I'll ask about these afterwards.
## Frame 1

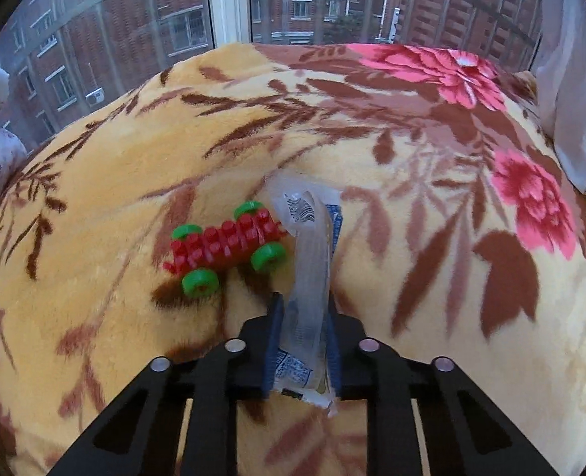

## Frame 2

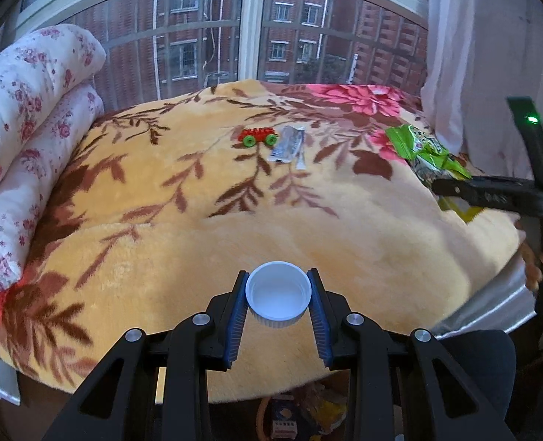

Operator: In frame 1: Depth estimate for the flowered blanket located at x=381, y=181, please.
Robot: 17.7 cm.
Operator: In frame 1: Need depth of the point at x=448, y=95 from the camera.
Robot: 27.2 cm.
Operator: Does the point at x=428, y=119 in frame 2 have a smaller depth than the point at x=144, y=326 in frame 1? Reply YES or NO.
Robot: NO.
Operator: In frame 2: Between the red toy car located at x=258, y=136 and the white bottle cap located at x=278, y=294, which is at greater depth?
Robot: The red toy car.
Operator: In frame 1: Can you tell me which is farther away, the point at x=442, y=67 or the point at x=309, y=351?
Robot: The point at x=442, y=67.
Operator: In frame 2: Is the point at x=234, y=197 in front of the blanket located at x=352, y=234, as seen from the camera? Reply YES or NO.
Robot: NO.
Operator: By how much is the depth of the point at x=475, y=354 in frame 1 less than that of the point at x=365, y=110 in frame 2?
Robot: 46.3 cm.
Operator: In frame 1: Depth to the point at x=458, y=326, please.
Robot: 12.4 cm.
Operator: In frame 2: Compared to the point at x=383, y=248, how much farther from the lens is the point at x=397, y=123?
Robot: 33.4 cm.
